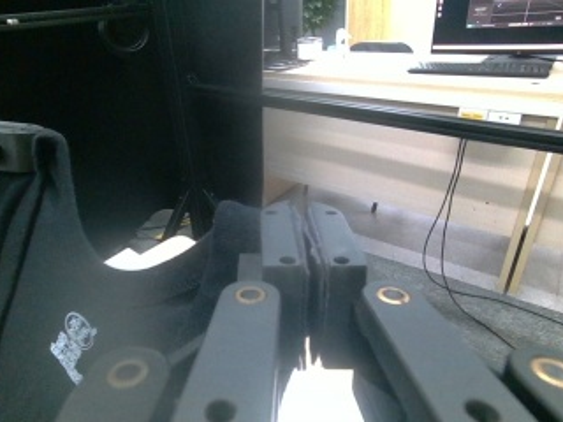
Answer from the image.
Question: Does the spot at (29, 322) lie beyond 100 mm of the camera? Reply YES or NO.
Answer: YES.

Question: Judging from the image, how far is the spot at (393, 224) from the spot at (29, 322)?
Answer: 1809 mm.

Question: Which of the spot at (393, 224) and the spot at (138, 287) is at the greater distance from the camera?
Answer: The spot at (393, 224).

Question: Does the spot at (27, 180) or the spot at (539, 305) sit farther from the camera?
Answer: The spot at (539, 305).

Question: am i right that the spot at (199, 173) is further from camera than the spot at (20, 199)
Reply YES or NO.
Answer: YES.

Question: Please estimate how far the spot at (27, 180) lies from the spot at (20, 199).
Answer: 12 mm.

